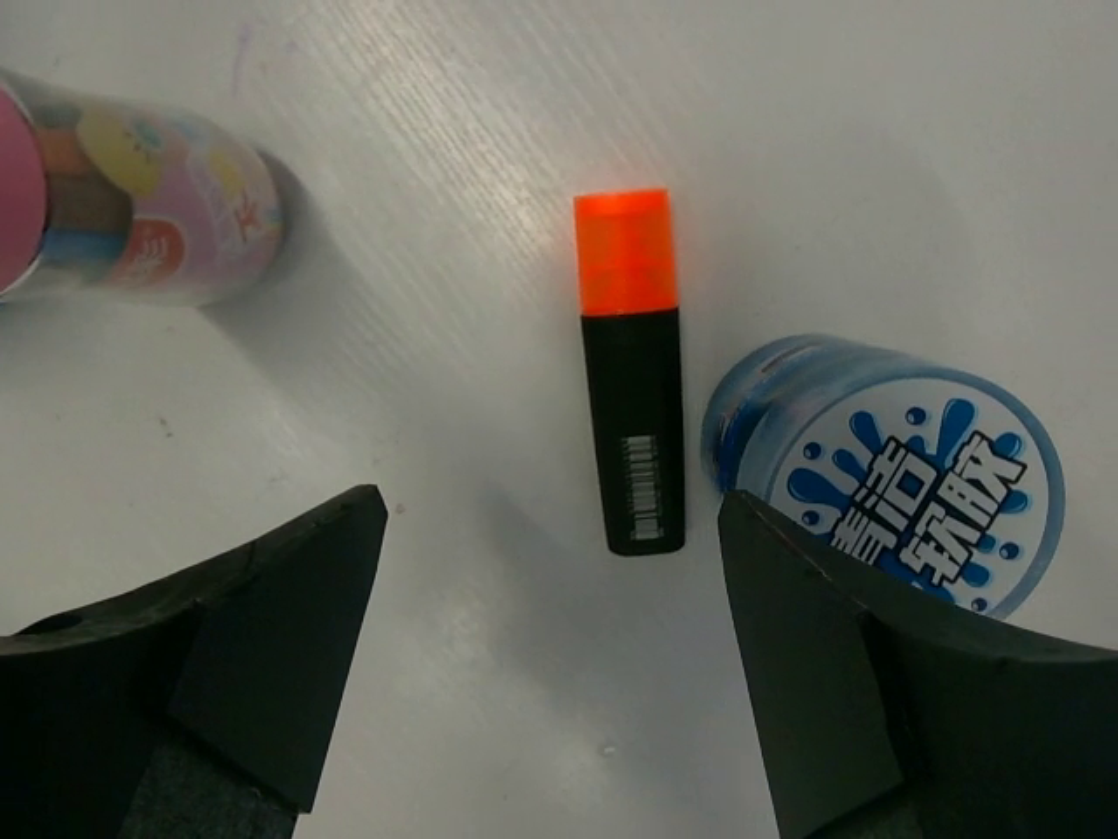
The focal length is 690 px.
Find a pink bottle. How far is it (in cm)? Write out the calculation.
Position in the image: (140, 201)
Edges: (139, 299), (141, 107)
Span in pixels = sqrt((141 - 139)^2 + (299 - 107)^2) = 192 px
Actual span: about 4.1 cm
Depth = focal length * actual span / span in pixels = 690 * 4.1 / 192 = 14.7 cm
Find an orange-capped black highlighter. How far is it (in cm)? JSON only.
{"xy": [631, 394], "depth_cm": 19.2}
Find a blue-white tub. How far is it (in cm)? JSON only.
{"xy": [891, 472], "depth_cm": 14.0}
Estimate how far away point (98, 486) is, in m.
0.216
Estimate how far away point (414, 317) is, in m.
0.203
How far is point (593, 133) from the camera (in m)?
0.191
